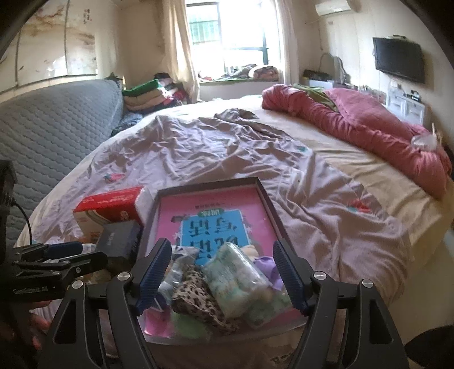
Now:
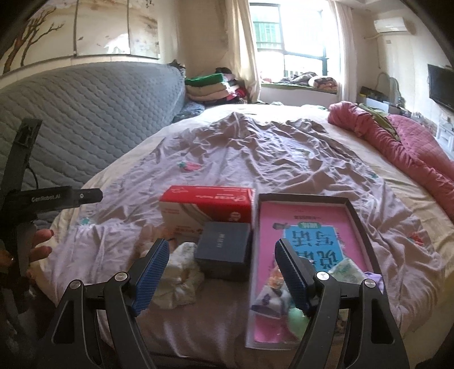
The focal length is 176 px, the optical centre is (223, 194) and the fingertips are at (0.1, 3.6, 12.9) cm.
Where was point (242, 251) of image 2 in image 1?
[124, 245]
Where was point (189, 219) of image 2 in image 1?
[96, 225]
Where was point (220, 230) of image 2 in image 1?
[112, 229]
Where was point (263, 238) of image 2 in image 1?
[160, 232]
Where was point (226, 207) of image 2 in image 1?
[117, 208]
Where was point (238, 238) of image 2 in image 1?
[124, 235]
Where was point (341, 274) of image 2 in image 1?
[220, 262]
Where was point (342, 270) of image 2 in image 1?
[220, 257]
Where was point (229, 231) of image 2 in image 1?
[118, 230]
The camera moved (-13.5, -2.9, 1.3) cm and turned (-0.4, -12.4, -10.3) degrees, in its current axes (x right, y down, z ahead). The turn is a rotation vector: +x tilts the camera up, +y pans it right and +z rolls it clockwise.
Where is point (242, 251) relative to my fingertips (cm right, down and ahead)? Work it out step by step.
In image 1: (124, 245)
Lens distortion: too large to triangulate
Estimated depth ≈ 24.1 cm
Right of the camera ≈ 2.7 cm
Down from the camera ≈ 8.1 cm
From the fingertips = (right, down, depth) - fingertips = (2.7, 8.1, 24.1) - (0.1, 3.6, 12.9) = (2.6, 4.5, 11.2) cm
Would the fingertips close on that exact spot? no
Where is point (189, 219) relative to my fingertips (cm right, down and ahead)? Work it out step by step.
In image 1: (96, 225)
Lens distortion: too large to triangulate
Estimated depth ≈ 31.8 cm
Right of the camera ≈ -6.3 cm
Down from the camera ≈ 4.7 cm
From the fingertips = (right, down, depth) - fingertips = (-6.3, 4.7, 31.8) - (0.1, 3.6, 12.9) = (-6.4, 1.1, 18.9) cm
Would the fingertips close on that exact spot? no
